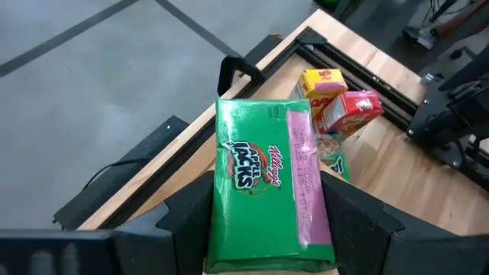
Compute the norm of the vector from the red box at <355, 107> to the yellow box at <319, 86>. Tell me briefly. ~2.6 in
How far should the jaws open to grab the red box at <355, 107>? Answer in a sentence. It measures about 4.7 in.
